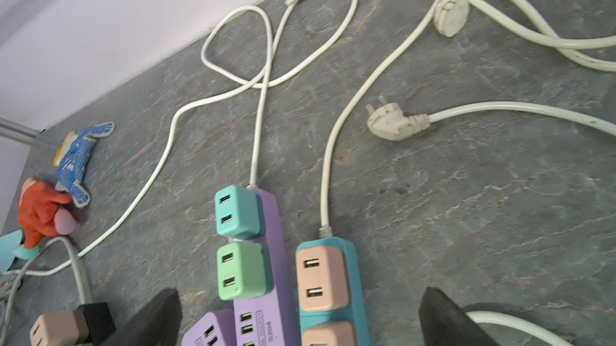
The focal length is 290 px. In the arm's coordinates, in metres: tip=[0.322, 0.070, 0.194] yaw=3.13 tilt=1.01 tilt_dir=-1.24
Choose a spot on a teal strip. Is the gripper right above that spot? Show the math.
Teal strip: pixel (354, 293)
Where the gripper would land: (396, 296)
Error right in the picture ≈ -0.031 m
Error up in the picture ≈ 0.002 m
Picture right, in the arm's axes = (cos(yaw), sin(yaw)) = (cos(3.13), sin(3.13)) = (-1.000, 0.012)
Picture up, in the arm's axes = (-sin(yaw), cos(yaw)) = (-0.012, -1.000)
Move = error right · picture right + error up · picture up = -0.031 · (-1.000, 0.012) + 0.002 · (-0.012, -1.000) = (0.031, -0.002) m
Target = tip + move = (0.322, 0.070) + (0.031, -0.002) = (0.353, 0.068) m
Distance to move = √(0.031² + (-0.002)²) = 0.031 m
Lined up (within 0.02 m)? 0.031 ≥ 0.02, so no
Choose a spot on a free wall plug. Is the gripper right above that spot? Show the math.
Free wall plug: pixel (389, 123)
Where the gripper would land: (396, 296)
Error right in the picture ≈ 0.019 m (measured parallel to the ground, though from here the point appears left of the landing spot)
Error up in the picture ≈ 0.138 m
Picture right, in the arm's axes = (cos(yaw), sin(yaw)) = (cos(3.13), sin(3.13)) = (-1.000, 0.012)
Picture up, in the arm's axes = (-sin(yaw), cos(yaw)) = (-0.012, -1.000)
Move = error right · picture right + error up · picture up = 0.019 · (-1.000, 0.012) + 0.138 · (-0.012, -1.000) = (-0.021, -0.138) m
Target = tip + move = (0.322, 0.070) + (-0.021, -0.138) = (0.301, -0.068) m
Distance to move = √((-0.021)² + (-0.138)²) = 0.140 m
Lined up (within 0.02 m)? 0.140 ≥ 0.02, so no
